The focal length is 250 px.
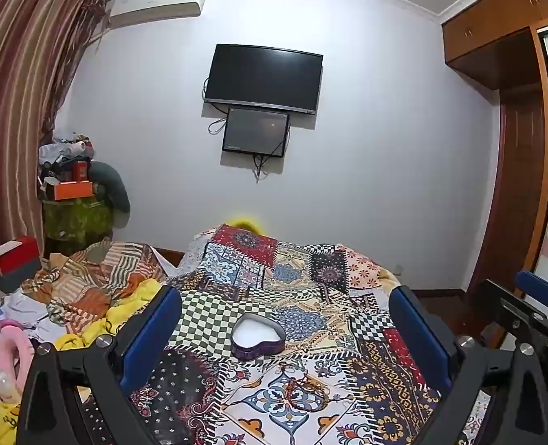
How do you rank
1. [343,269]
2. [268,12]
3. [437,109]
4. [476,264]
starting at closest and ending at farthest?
[343,269] → [268,12] → [437,109] → [476,264]

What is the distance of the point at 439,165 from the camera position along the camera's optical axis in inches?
62.61

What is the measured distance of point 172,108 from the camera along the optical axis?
4.908 feet

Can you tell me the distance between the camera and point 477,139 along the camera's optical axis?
153.2 centimetres

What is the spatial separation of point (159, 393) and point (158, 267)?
2.867 feet

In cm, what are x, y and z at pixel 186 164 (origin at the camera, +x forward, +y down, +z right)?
(159.0, -38.6, -59.0)

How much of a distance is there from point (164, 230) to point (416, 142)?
6.393ft

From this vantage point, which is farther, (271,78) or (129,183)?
(129,183)

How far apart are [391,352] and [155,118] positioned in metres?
1.818

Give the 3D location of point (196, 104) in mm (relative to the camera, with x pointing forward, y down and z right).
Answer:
(1495, -784, -524)

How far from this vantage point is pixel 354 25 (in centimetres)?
134.7

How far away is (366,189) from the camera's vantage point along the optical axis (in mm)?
1640

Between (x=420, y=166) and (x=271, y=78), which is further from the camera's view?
(x=420, y=166)

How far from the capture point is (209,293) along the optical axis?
21.59 inches

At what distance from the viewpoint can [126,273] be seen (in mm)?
938

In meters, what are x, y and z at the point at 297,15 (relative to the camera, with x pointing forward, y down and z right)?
(1.335, -1.477, 0.146)

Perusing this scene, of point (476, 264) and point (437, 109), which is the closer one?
point (437, 109)

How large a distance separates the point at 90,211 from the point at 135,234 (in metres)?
0.441

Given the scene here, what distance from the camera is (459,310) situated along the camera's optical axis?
1.612 metres

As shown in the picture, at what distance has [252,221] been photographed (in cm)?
169.1

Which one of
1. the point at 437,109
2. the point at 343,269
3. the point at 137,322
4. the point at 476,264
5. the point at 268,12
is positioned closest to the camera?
the point at 137,322

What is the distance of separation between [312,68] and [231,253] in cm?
129.1

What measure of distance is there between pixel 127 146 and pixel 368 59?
72.56 inches
